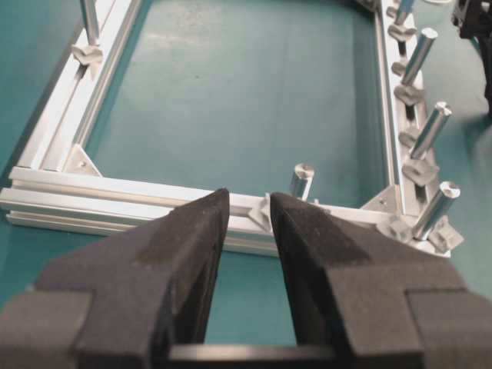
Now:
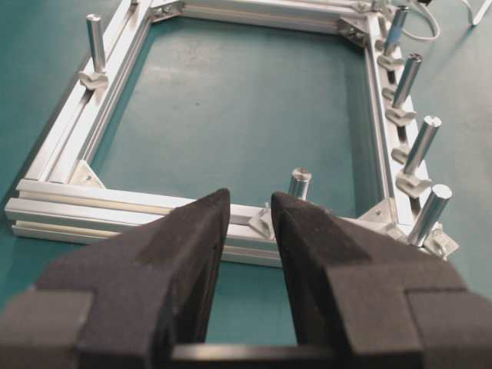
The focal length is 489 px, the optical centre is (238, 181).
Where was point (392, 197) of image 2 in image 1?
[397, 185]
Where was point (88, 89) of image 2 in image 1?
[81, 64]
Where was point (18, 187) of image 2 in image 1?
[10, 176]
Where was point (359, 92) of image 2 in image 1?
[367, 63]
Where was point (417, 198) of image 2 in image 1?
[423, 187]
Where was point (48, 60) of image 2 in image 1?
[40, 27]
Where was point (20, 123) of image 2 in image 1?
[12, 100]
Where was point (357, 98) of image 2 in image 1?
[364, 69]
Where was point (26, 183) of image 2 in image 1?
[19, 171]
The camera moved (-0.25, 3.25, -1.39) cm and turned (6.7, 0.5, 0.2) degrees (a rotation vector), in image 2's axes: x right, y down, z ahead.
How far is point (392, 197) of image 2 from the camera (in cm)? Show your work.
Match in image 1: (397, 185)
Lens distortion: small
Corrected for the turn = (397, 185) rotated by (-6.7, -0.5, -0.2) degrees = (394, 242)
Disparity in y = 242 − 197 = 45 px
Pixels from centre = 242 − 181 = 61 px
Depth = (focal length × move down − pixels from centre × move ahead) ÷ disparity = (489 × 3.25 − 61 × (-1.39)) ÷ 45 = (1589.25 − (-84.79)) ÷ 45 = 1674.04 ÷ 45 = 37.2 cm
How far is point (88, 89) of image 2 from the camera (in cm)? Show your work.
Match in image 1: (81, 64)
Lens distortion: small
Corrected for the turn = (81, 64) rotated by (-6.7, -0.5, -0.2) degrees = (79, 123)
Disparity in y = 123 − 89 = 34 px
Pixels from centre = 123 − 181 = -58 px
Depth = (focal length × move down − pixels from centre × move ahead) ÷ disparity = (489 × 3.25 − (-58) × (-1.39)) ÷ 34 = (1589.25 − 80.62) ÷ 34 = 1508.63 ÷ 34 = 44.4 cm
